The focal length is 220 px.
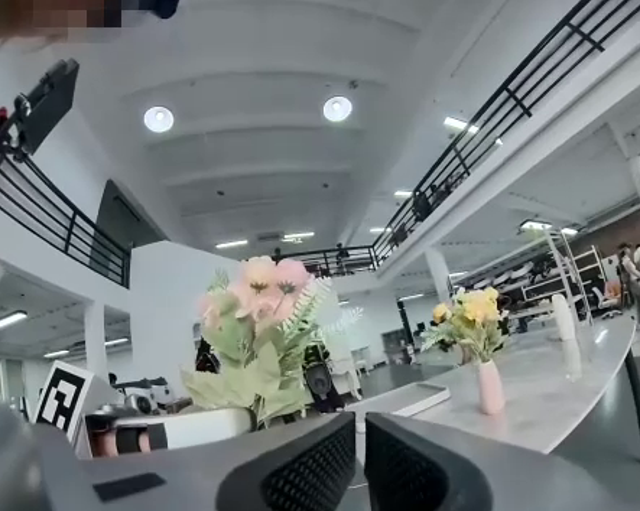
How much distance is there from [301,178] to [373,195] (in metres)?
2.006

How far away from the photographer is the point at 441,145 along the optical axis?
4666 millimetres

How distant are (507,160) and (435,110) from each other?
2.711 metres

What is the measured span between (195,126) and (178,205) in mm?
2449

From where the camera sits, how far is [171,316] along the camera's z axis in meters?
3.132

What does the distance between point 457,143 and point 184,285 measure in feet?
15.808

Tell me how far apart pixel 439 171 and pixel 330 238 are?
5.400 metres

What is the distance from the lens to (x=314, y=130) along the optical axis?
16.229ft

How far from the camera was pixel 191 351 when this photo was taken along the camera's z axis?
2949mm

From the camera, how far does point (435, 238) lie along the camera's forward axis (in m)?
3.258

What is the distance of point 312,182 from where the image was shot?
20.501 feet

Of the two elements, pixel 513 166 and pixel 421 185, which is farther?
pixel 421 185

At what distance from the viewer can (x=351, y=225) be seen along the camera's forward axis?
7.142m

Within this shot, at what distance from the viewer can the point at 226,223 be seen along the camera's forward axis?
22.684 feet

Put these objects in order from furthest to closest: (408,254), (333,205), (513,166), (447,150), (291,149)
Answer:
(333,205) > (291,149) > (408,254) > (447,150) > (513,166)

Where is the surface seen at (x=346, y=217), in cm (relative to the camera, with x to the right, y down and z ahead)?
(83.8, -128.4, 730.4)

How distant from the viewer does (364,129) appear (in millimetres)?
5024

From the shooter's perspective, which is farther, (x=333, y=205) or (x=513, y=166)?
(x=333, y=205)

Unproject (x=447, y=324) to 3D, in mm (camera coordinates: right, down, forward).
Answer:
(279, 145, 409)

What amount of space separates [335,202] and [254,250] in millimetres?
3499

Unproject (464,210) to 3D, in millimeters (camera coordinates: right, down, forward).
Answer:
(1954, -713, 2639)

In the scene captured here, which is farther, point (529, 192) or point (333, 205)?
point (333, 205)

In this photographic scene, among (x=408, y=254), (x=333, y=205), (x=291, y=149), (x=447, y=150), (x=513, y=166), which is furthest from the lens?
(x=333, y=205)
